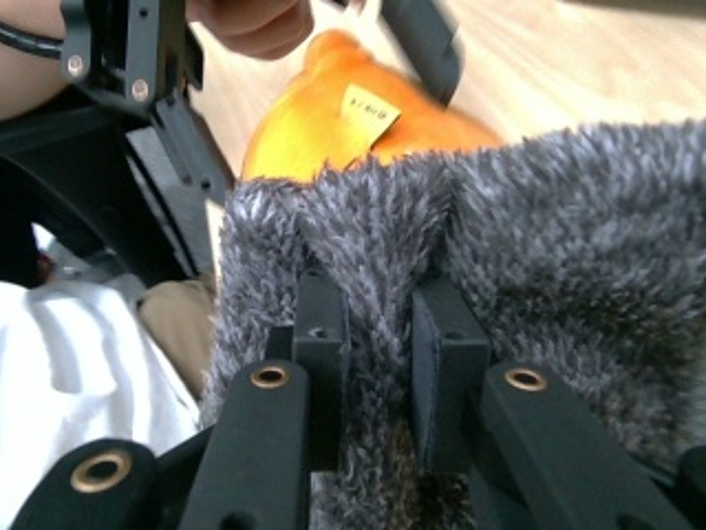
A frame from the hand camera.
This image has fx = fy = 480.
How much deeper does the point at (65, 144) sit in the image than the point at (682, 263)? 30.6 cm, approximately.
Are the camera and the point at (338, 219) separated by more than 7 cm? Yes.
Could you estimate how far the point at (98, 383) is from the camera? The camera is 30.0 cm from the point at (98, 383).
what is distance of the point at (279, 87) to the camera Roughly 36.4 cm.
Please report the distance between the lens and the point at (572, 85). Roughly 27.2 cm.
